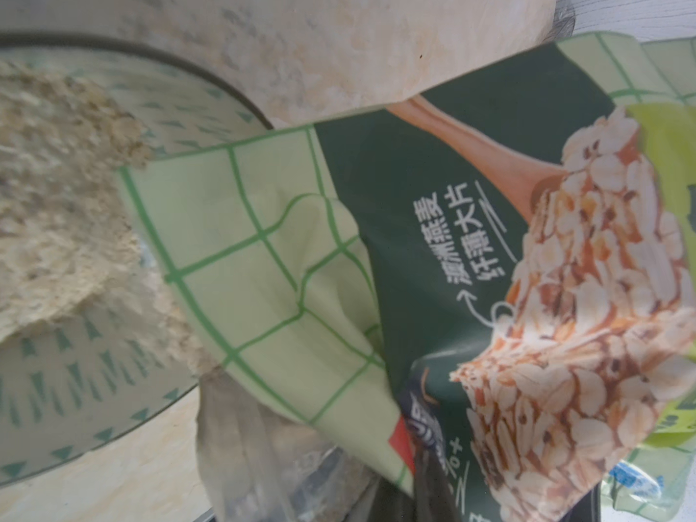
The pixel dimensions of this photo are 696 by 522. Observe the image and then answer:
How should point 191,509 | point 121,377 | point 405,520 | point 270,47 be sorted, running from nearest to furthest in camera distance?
point 405,520
point 121,377
point 270,47
point 191,509

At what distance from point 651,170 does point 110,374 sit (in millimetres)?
179

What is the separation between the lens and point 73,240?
104 millimetres

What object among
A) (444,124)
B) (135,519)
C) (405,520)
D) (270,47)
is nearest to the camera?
(405,520)

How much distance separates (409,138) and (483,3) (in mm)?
269

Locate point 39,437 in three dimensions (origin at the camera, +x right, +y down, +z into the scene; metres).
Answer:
(-0.094, 0.051, 0.117)

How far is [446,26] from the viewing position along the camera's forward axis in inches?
9.77

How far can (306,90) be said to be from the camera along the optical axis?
18.4cm

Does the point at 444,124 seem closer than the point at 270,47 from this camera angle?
Yes

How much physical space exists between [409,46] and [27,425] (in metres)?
0.258

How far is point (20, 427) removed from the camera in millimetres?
117

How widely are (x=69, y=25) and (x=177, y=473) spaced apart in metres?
0.309

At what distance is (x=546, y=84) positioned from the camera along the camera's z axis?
77mm

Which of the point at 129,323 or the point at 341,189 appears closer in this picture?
the point at 341,189

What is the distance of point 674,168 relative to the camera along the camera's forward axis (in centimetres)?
6.8

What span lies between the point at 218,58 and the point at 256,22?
0.022 m

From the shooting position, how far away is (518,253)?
0.078 m

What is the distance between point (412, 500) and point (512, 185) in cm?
7.4

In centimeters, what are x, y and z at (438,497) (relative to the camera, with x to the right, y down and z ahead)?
(2.0, 4.7, 6.7)

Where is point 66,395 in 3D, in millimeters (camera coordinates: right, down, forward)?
(-93, 43, 127)

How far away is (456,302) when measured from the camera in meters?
0.081

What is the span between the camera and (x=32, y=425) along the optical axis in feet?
0.388

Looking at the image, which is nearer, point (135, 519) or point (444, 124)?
point (444, 124)
